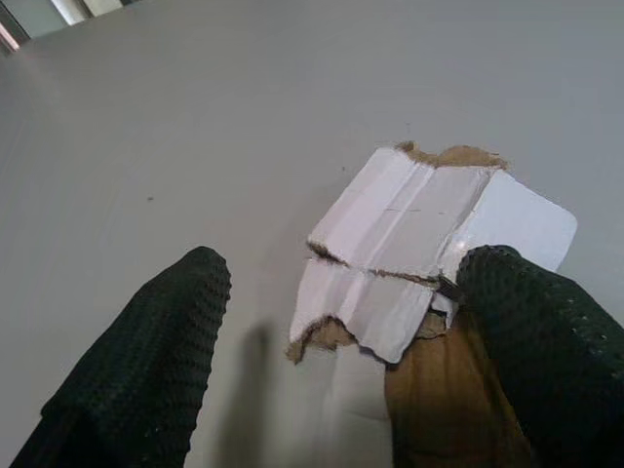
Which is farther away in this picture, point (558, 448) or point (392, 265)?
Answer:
point (392, 265)
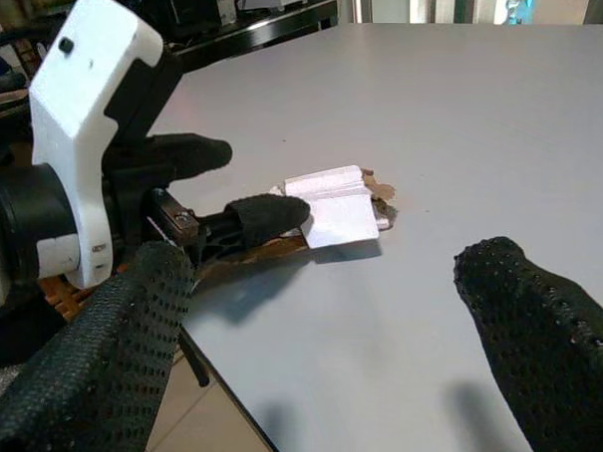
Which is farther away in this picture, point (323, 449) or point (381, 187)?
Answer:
point (381, 187)
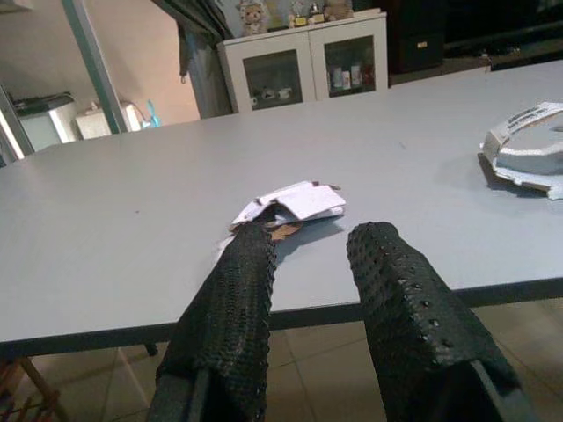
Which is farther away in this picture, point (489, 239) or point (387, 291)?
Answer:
point (489, 239)
